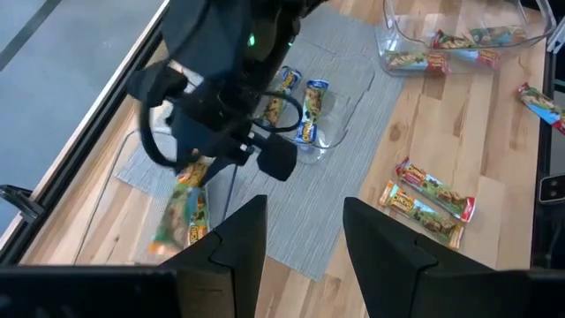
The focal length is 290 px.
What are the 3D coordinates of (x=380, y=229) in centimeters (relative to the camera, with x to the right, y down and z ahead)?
(2.6, 1.9, 7.9)

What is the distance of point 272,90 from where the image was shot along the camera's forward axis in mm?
509

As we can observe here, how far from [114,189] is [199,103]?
304mm

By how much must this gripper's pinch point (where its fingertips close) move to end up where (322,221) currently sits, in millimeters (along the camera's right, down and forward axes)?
(50, 75, 341)

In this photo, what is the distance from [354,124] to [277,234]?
0.767 ft

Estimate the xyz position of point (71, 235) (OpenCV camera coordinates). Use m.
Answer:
(-0.320, 0.111, 0.425)

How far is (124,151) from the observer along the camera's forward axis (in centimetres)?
47.2

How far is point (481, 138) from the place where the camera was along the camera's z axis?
514 mm

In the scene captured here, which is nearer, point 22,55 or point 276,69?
point 276,69

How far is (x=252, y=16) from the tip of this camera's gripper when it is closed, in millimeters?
144

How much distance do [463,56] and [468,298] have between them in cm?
66.9

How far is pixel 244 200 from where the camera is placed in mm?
456

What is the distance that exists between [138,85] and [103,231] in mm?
268

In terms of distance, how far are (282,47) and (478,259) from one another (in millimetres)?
435

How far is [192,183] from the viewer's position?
13.70 inches

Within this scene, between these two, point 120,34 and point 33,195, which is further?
point 120,34

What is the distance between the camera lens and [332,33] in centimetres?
57.8

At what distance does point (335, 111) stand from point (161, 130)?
305mm

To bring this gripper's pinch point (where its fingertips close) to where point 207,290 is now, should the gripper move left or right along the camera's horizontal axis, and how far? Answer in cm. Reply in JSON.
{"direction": "left", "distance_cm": 2.1}

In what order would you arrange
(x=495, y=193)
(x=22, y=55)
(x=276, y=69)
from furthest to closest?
1. (x=22, y=55)
2. (x=495, y=193)
3. (x=276, y=69)

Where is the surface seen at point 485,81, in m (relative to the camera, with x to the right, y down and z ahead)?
(0.398, -0.158, 0.558)

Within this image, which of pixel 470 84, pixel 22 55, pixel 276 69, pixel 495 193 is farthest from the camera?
pixel 22 55

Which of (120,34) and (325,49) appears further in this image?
(120,34)

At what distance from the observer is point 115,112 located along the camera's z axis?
0.496 meters

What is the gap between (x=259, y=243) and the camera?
87 millimetres

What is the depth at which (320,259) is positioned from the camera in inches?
16.99

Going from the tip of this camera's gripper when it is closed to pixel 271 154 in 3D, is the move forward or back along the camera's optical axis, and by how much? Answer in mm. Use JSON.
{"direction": "forward", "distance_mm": 187}
